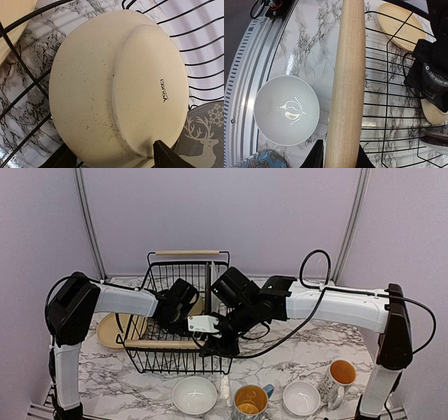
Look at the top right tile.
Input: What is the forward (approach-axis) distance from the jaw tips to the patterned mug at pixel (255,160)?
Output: 0.4 inches
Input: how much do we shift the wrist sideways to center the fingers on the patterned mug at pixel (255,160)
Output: left: 5.2 inches
